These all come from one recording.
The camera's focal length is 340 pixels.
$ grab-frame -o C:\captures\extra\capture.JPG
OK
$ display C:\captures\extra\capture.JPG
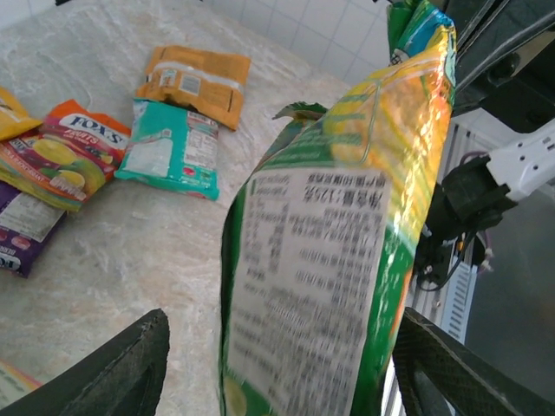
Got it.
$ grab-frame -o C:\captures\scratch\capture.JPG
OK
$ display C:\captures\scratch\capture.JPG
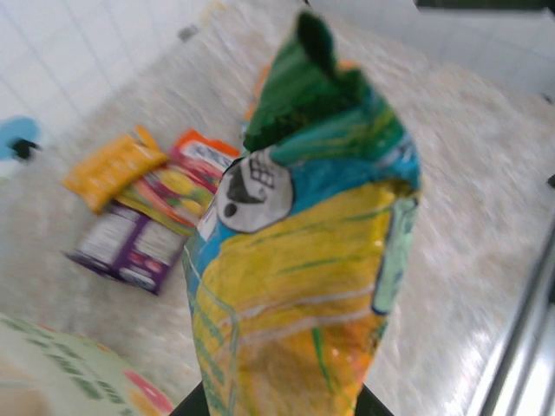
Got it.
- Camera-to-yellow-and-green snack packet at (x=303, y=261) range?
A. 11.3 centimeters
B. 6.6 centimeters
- B
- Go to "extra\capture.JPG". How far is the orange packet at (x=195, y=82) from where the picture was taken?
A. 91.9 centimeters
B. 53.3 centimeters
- B
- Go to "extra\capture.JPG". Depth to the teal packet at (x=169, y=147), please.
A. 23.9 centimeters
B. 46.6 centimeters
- B
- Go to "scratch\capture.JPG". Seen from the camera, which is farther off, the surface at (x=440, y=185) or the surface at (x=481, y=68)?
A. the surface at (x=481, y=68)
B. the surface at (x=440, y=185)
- A
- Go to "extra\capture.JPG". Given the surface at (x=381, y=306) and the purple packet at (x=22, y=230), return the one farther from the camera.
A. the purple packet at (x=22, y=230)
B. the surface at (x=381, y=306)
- A
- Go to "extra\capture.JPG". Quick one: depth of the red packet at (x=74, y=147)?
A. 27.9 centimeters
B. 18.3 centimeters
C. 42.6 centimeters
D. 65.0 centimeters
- C
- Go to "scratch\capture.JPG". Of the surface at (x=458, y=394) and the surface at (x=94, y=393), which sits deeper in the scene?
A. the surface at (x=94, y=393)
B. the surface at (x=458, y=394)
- B
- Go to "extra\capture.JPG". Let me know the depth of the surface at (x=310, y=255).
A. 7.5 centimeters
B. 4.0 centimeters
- A
